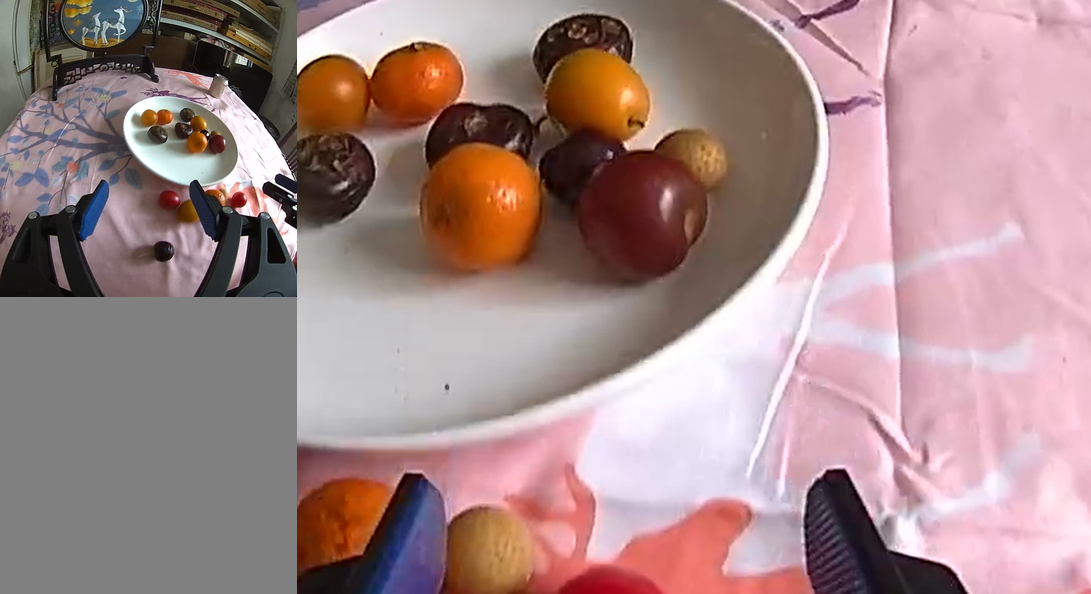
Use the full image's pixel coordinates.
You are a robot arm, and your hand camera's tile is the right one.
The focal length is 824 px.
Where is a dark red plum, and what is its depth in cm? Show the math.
Position in the image: (641, 215)
Edge pixels: (599, 169), (687, 258)
Apparent span = sqrt((687 - 599)**2 + (258 - 169)**2) = 125 px
Actual span ~ 3.8 cm
Distance from the camera = focal length * actual span / apparent span = 824 * 3.8 / 125 = 25.0 cm
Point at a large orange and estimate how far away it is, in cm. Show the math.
Position in the image: (479, 207)
Edge pixels: (481, 143), (481, 273)
Apparent span = 273 - 143 = 130 px
Actual span ~ 4.2 cm
Distance from the camera = focal length * actual span / apparent span = 824 * 4.2 / 130 = 26.6 cm
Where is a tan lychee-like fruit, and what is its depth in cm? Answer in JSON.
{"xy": [491, 553], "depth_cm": 19.4}
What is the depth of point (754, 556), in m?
0.20
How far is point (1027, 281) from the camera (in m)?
0.25
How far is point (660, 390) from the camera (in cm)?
24.0
